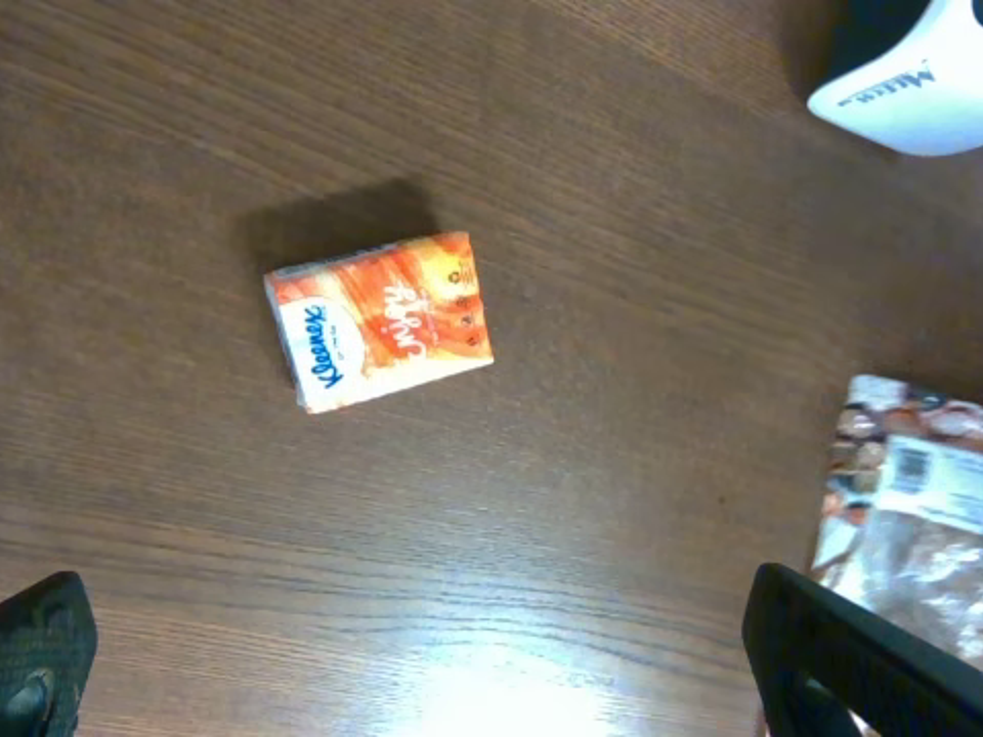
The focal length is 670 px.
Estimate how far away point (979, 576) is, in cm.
33.9
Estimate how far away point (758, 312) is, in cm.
31.9
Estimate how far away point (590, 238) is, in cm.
29.0
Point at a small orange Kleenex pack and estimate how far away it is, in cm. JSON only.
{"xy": [377, 308], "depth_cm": 24.1}
